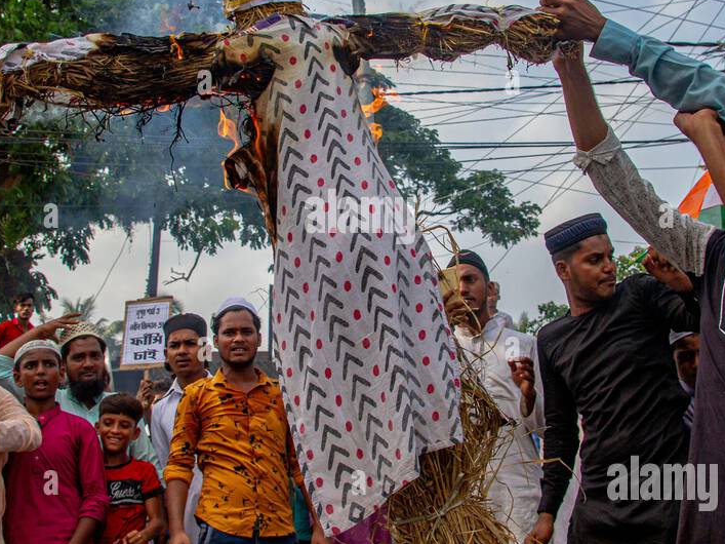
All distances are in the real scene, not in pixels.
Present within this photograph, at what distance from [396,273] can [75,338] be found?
359 centimetres

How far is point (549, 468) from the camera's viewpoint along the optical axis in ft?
15.8

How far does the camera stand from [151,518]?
5738 mm

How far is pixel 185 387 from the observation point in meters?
6.52

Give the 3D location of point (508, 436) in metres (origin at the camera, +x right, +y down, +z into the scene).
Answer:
(0.57, 0.64, 3.94)

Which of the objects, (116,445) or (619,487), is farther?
(116,445)

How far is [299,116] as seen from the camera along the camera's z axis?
3.44 meters

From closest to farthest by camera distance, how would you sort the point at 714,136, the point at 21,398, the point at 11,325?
the point at 714,136
the point at 21,398
the point at 11,325

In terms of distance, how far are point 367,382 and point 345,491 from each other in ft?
1.19

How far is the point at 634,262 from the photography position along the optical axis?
19.3 meters

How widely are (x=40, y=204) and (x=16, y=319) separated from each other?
829cm

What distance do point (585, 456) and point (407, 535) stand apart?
1.21 meters

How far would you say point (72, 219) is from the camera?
1971 centimetres

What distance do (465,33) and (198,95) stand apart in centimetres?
99

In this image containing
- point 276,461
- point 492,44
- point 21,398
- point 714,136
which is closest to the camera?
point 714,136

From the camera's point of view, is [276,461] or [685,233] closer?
[685,233]

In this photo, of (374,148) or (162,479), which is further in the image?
(162,479)

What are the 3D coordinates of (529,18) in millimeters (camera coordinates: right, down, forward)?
(607, -919, 3653)

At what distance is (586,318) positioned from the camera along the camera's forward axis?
4555 mm

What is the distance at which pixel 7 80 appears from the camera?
335 cm

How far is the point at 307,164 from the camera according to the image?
3.41m

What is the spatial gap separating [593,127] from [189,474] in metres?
2.89

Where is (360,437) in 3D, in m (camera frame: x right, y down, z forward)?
(-0.01, 0.54, 3.32)
